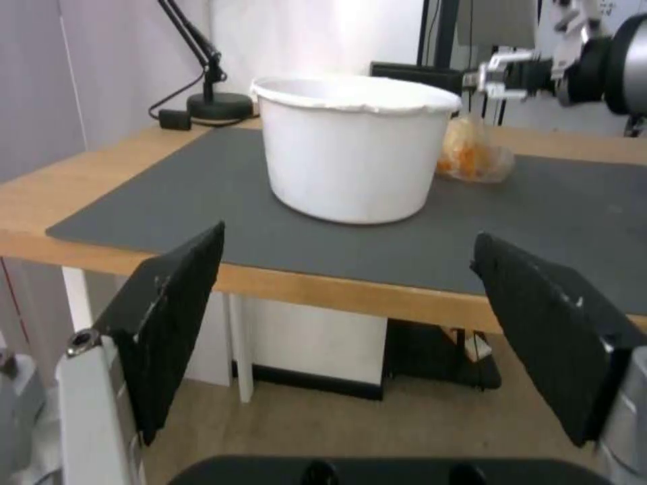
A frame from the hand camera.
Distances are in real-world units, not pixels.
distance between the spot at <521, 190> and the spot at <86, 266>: 20.8 in.
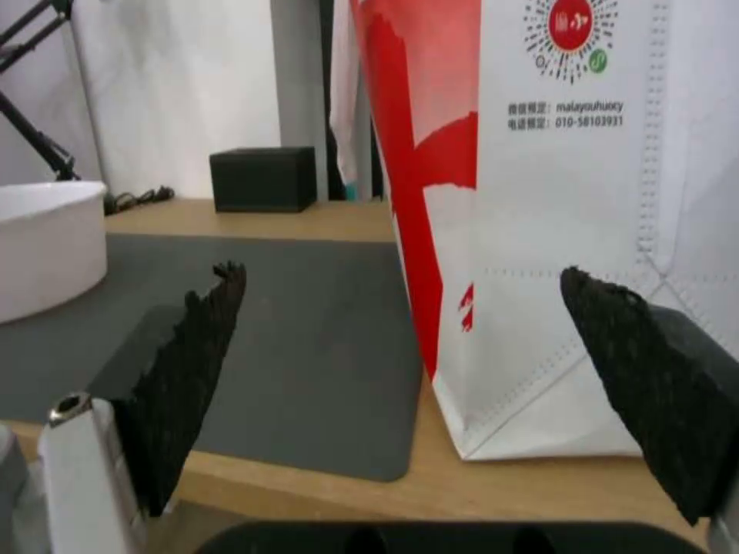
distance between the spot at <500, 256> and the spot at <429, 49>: 4.0 in.
